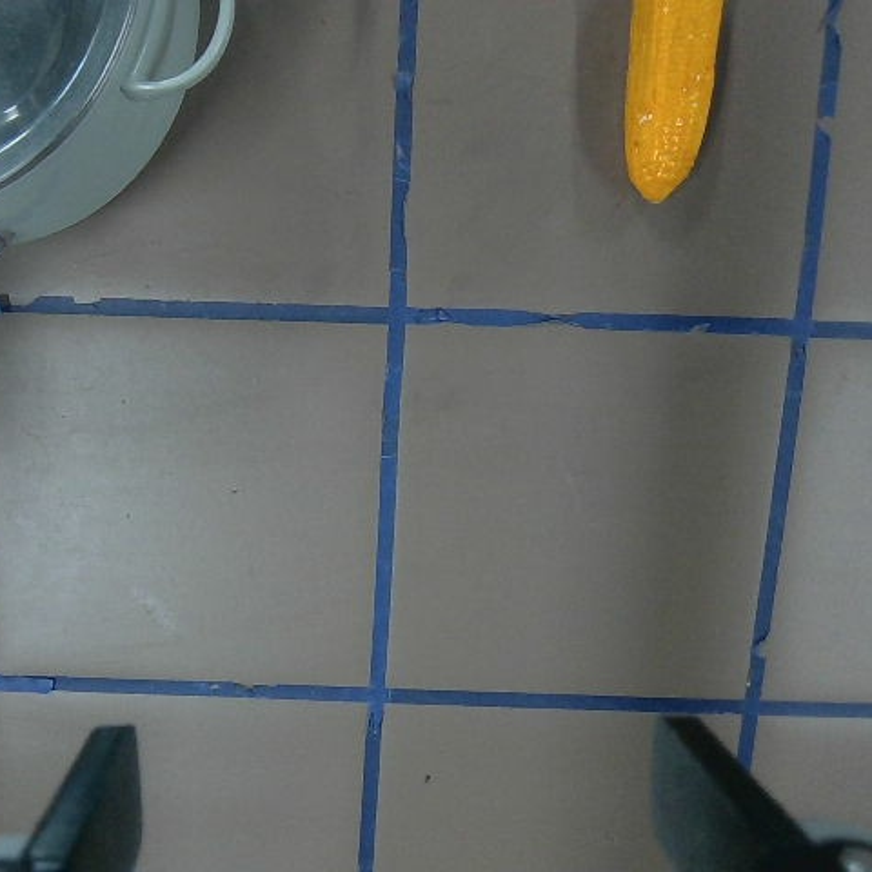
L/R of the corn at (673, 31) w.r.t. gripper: right
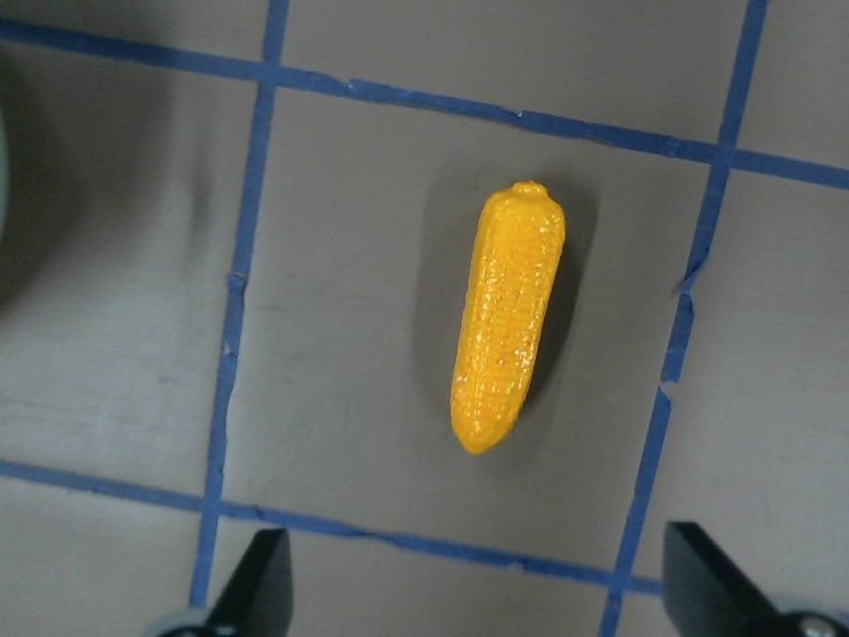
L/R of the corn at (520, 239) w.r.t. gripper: right
